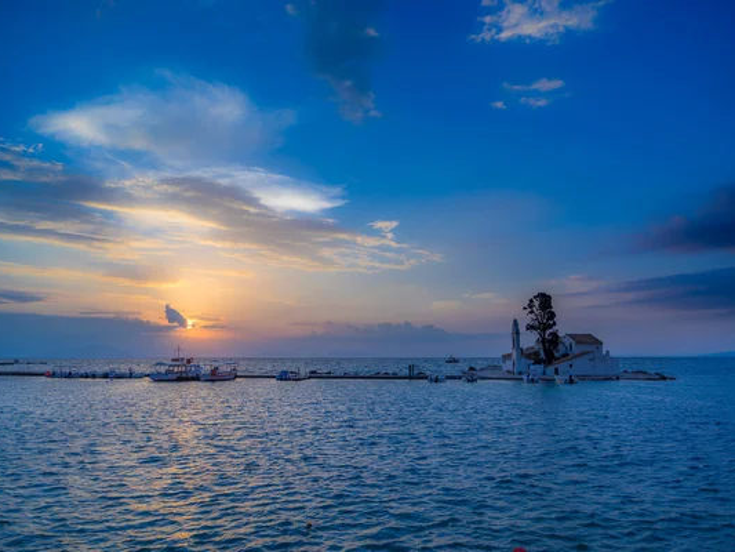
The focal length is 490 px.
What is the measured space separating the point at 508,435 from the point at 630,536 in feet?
79.3

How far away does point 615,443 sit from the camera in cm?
3905

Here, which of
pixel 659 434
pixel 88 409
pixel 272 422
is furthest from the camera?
pixel 88 409

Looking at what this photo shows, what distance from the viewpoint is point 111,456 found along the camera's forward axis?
34365 millimetres

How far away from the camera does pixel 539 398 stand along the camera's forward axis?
260 ft

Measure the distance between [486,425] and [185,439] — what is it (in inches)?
1112

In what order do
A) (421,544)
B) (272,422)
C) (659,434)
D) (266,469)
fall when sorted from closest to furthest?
1. (421,544)
2. (266,469)
3. (659,434)
4. (272,422)

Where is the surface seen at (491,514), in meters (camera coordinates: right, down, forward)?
(5.46, 10.53, 21.53)

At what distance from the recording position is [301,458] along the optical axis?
110ft

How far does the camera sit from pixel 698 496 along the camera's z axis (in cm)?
2448

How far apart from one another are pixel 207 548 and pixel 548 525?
1351 cm

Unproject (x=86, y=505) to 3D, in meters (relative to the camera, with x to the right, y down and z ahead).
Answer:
(-13.00, 10.68, 22.81)

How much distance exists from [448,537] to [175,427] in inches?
1502

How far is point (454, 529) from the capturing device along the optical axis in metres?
19.8

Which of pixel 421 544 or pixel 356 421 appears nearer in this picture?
pixel 421 544

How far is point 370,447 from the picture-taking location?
37401 millimetres

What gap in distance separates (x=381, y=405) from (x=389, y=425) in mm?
22472

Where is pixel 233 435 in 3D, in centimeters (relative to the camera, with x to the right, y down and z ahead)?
(-1205, 1448, 4436)

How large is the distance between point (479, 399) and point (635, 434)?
3561 cm

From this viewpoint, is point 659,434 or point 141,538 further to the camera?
point 659,434

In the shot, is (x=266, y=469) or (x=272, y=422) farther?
(x=272, y=422)

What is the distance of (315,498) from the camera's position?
23.9 meters

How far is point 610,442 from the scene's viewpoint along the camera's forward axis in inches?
1559
